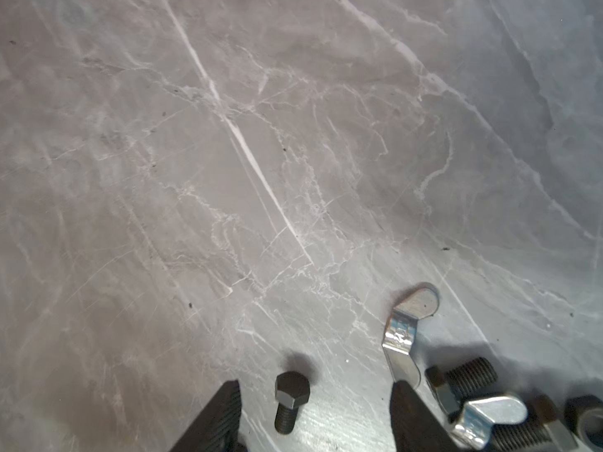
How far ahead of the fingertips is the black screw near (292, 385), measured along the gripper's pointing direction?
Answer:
about 59 mm
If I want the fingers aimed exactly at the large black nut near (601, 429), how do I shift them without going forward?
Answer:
right 140 mm; down 51 mm
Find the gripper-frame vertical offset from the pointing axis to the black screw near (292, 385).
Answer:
down 75 mm
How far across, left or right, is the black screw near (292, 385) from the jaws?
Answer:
left 13 mm
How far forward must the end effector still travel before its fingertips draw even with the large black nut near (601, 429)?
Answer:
about 18 mm
